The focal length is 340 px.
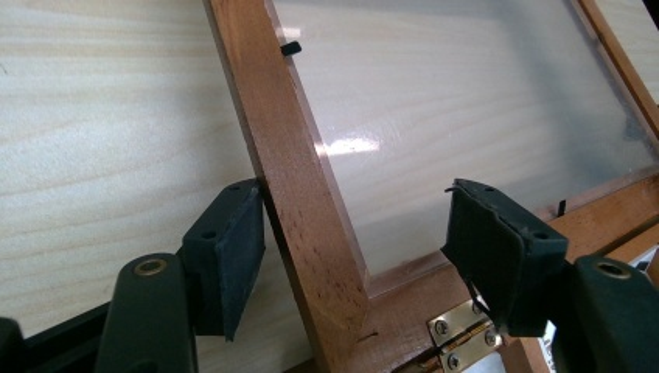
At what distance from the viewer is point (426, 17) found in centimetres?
21.7

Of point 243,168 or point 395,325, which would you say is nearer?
point 395,325

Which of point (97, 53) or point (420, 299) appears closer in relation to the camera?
point (420, 299)

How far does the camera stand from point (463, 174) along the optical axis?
0.188 metres

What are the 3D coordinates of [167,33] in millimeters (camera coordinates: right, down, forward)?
(-68, -64, 139)

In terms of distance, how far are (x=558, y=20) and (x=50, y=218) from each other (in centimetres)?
38.0

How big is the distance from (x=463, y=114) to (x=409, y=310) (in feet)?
0.481

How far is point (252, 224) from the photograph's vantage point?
3.26 inches

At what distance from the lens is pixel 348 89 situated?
0.172 meters

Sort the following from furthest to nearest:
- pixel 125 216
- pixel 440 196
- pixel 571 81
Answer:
pixel 571 81, pixel 440 196, pixel 125 216

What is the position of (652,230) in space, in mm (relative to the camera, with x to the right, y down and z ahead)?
(147, 20, 152)

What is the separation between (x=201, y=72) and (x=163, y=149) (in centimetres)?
3.8

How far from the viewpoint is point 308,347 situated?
0.126m

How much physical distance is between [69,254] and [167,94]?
6.6cm

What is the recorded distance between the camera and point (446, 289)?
0.098 metres

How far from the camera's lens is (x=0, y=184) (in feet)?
0.337

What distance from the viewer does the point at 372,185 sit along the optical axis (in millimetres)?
160

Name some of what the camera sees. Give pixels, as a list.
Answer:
- glass (467, 100)
